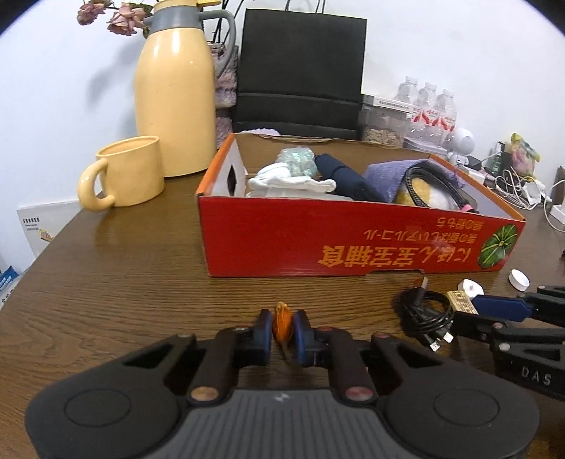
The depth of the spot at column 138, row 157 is 278 millimeters.
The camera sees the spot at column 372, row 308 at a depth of 189 millimeters.
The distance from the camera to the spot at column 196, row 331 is 165 millimeters.
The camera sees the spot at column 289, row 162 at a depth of 329 millimeters.
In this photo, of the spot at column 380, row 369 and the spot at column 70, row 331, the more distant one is the spot at column 70, row 331.
